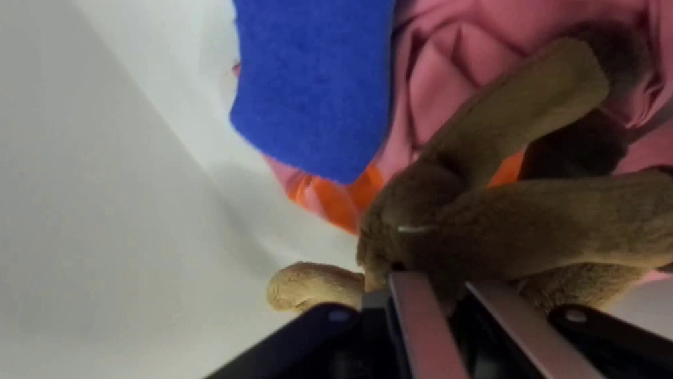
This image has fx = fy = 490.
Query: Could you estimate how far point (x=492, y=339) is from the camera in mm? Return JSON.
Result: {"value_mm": 104}
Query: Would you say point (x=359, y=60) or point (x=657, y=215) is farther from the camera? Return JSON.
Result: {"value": "point (x=359, y=60)"}
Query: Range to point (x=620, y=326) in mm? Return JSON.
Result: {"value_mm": 102}
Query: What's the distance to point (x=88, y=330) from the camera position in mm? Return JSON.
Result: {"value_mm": 224}
